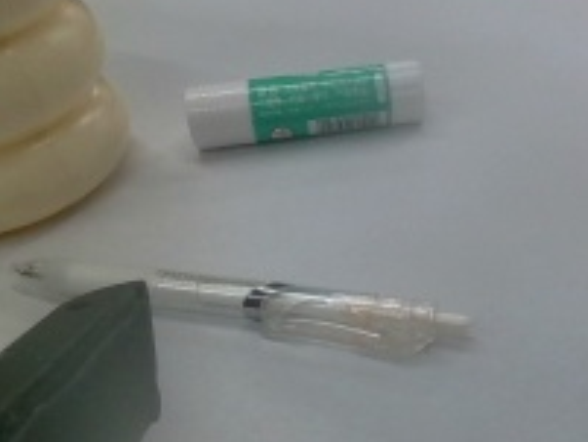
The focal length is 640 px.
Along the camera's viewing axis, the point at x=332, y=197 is 24 cm out.
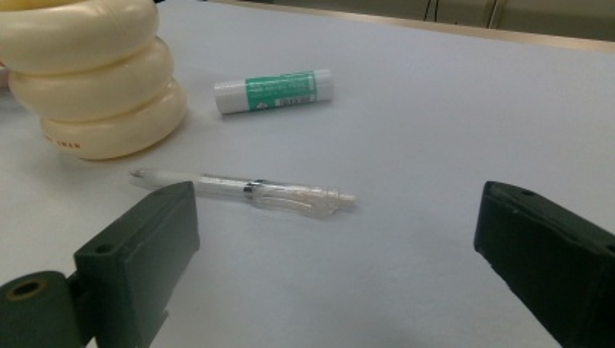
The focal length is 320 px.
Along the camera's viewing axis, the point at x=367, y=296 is 14 cm out.
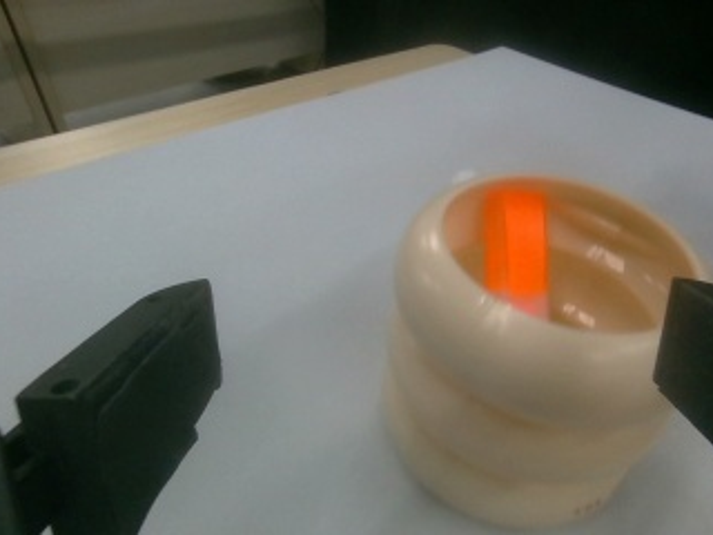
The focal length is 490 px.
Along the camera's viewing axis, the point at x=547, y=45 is 97 cm out.
